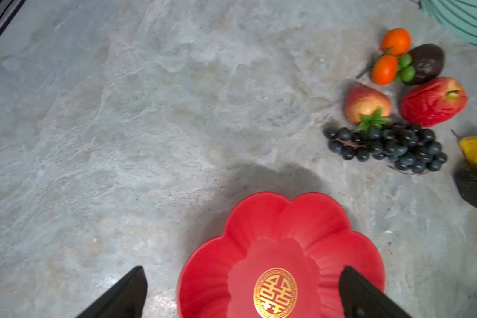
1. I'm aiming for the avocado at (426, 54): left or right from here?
Right
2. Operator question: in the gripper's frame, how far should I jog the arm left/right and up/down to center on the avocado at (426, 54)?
Right by 29.6 cm, then up by 8.5 cm
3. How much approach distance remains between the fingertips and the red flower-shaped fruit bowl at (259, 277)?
11.1 cm
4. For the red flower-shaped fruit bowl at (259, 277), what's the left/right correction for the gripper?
Right by 2.5 cm
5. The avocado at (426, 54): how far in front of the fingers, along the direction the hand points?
28.9 cm
